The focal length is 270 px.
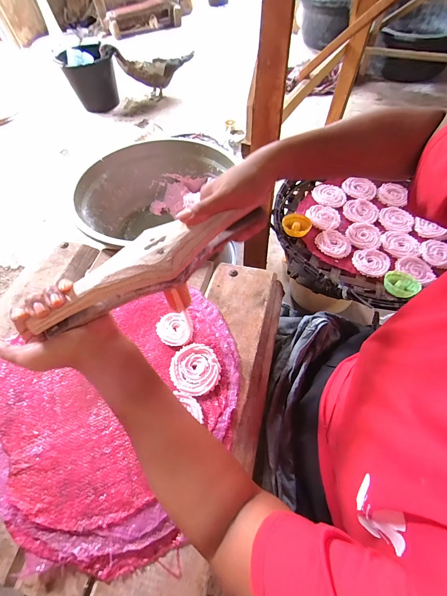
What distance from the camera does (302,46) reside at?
1967 millimetres

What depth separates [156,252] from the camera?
0.966ft

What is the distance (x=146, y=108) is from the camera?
162.2 cm

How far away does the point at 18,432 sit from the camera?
1.248 feet

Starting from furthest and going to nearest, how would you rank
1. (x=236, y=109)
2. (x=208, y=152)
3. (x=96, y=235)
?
1. (x=236, y=109)
2. (x=208, y=152)
3. (x=96, y=235)

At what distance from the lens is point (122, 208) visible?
2.795ft

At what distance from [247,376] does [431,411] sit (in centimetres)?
24.0

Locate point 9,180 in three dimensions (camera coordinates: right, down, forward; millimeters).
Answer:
(-1037, -568, 1329)

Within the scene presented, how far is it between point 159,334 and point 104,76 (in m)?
1.85

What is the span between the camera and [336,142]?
12.74 inches

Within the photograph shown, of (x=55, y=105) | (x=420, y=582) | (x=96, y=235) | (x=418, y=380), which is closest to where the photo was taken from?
(x=420, y=582)

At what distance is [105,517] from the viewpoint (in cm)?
33.0

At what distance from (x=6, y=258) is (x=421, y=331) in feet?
4.28

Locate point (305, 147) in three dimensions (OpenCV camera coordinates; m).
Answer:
(0.095, -0.175, 0.319)

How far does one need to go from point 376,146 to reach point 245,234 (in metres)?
0.19

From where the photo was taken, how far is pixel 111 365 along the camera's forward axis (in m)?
0.28

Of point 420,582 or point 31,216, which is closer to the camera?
point 420,582

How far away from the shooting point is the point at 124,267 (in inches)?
11.34

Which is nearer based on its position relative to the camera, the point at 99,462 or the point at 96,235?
the point at 99,462

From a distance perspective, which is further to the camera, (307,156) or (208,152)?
(208,152)

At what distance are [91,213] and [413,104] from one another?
185.7 cm

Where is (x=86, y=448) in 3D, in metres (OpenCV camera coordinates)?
(-0.188, 0.206, 0.375)

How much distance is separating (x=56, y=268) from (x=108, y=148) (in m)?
1.22
